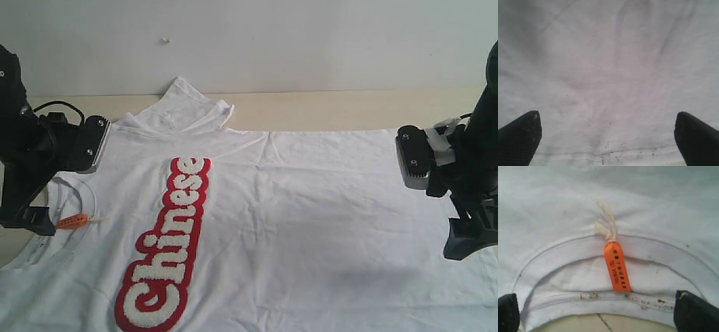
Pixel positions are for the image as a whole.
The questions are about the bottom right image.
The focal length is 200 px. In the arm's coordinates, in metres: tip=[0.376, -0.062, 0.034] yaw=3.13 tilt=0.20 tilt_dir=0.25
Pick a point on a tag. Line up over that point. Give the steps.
Tag: at (617, 266)
Where the gripper would land: (606, 271)
Offset right in the image ≈ 0.010 m
Offset up in the image ≈ 0.011 m
Image right, in the arm's axes = (cos(yaw), sin(yaw)) = (cos(3.13), sin(3.13)) = (-1.000, 0.012)
Image up, in the arm's axes = (-sin(yaw), cos(yaw)) = (-0.012, -1.000)
Move = offset right × image right + offset up × image up = 0.010 × (-1.000, 0.012) + 0.011 × (-0.012, -1.000) = (-0.010, -0.011) m
Goal = tip + move = (0.376, -0.062) + (-0.010, -0.011) = (0.366, -0.073) m
Length of the move = √((-0.010)² + (-0.011)²) = 0.015 m
Lined up already (within 0.02 m)? 0.015 < 0.02, so yes
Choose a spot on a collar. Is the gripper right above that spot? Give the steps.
Collar: at (586, 307)
Where the gripper would land: (606, 271)
Offset right in the image ≈ -0.017 m
Offset up in the image ≈ -0.038 m
Image right, in the arm's axes = (cos(yaw), sin(yaw)) = (cos(3.13), sin(3.13)) = (-1.000, 0.012)
Image up, in the arm's axes = (-sin(yaw), cos(yaw)) = (-0.012, -1.000)
Move = offset right × image right + offset up × image up = -0.017 × (-1.000, 0.012) + (-0.038) × (-0.012, -1.000) = (0.017, 0.038) m
Goal = tip + move = (0.376, -0.062) + (0.017, 0.038) = (0.393, -0.024) m
Length of the move = √(0.017² + 0.038²) = 0.042 m
Lined up (within 0.02 m)? 0.042 ≥ 0.02, so no
